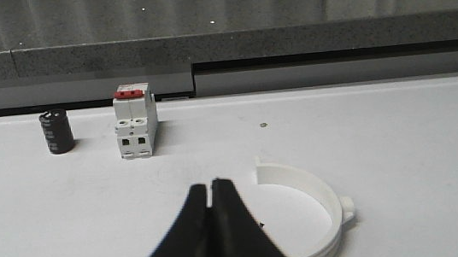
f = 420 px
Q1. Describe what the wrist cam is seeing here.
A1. A white tabletop with a few items on it: a small black cylindrical piece and a white block with a red part on top at the left, and a white ring-shaped part nearer the camera. The dark gripper tip pokes in from the bottom edge. A dark grey ledge or beam runs across the back.

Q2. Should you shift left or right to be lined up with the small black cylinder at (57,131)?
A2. left

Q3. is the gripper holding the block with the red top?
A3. No, that block is standing on the table away from the gripper.

